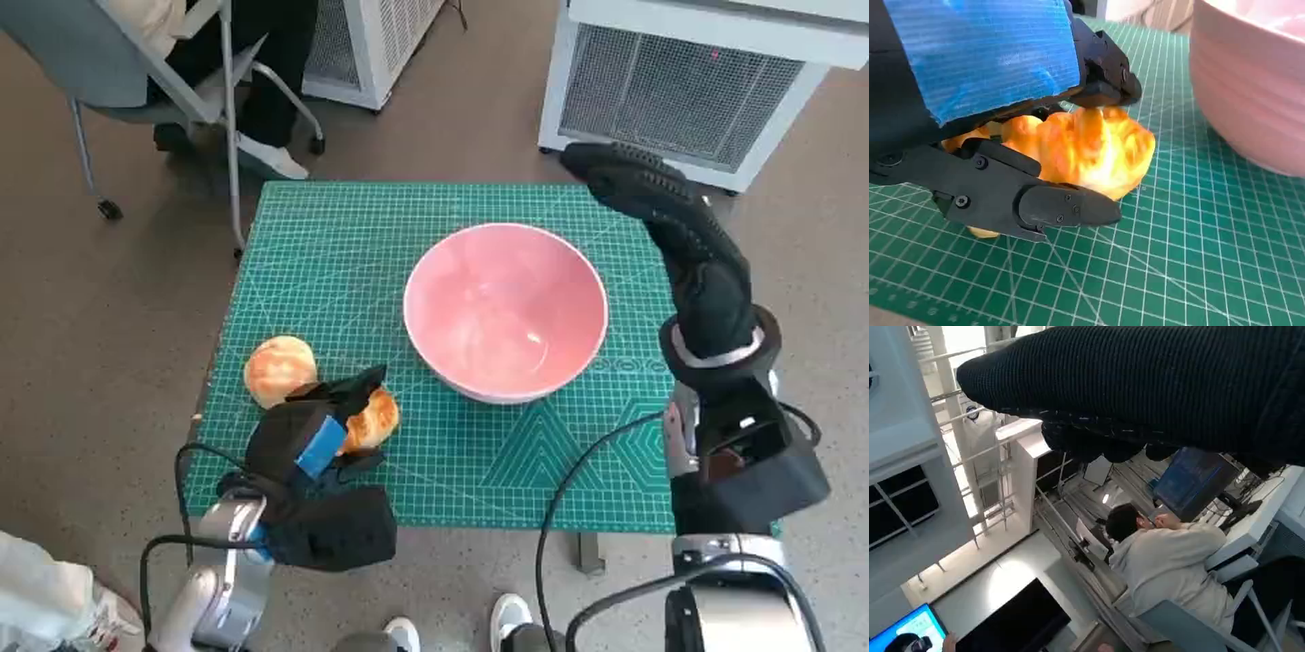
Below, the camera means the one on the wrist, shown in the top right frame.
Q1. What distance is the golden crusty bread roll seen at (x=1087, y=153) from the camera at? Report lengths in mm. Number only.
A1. 124

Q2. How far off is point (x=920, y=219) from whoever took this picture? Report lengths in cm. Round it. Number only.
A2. 14

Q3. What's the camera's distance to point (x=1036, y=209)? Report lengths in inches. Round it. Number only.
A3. 4

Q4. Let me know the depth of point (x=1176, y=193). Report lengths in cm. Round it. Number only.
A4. 17

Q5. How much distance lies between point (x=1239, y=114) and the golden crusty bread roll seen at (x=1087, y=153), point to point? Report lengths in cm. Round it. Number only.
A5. 10

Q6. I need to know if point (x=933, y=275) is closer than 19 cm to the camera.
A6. Yes.

